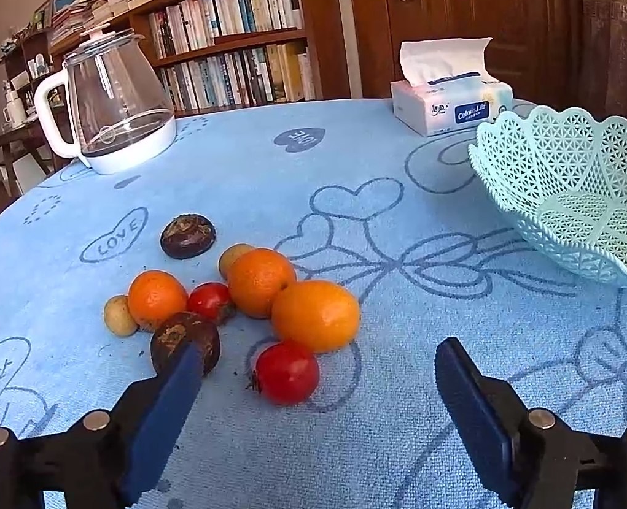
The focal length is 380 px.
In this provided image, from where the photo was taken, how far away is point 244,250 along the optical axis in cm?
23.6

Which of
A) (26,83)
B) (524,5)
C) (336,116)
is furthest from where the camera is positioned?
(26,83)

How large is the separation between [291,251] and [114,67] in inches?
14.99

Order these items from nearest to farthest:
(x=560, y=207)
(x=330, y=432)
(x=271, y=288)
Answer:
1. (x=330, y=432)
2. (x=271, y=288)
3. (x=560, y=207)

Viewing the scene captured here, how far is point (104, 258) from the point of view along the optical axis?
0.292 meters

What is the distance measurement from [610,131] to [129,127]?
1.791 ft

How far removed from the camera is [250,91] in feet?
4.243

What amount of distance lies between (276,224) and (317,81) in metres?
0.971

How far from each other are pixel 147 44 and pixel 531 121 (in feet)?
5.144

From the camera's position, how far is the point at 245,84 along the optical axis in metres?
1.282

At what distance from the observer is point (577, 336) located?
0.164 meters

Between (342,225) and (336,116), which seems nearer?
(342,225)

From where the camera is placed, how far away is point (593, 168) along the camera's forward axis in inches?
10.13

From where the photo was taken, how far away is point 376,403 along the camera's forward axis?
162mm

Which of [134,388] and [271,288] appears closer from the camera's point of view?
[134,388]

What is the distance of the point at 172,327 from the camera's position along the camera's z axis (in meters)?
0.189

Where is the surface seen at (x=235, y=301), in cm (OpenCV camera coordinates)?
(-4.3, 2.6, 20.6)

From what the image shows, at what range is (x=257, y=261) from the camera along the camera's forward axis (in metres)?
0.205

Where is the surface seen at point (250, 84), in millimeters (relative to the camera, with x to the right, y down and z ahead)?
(-234, -625, 1278)

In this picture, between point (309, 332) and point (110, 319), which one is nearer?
point (309, 332)

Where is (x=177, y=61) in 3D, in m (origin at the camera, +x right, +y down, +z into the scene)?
(-0.559, -0.785, 1.328)

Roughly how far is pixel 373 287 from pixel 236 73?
1295 mm

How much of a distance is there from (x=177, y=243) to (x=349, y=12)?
1.220 m
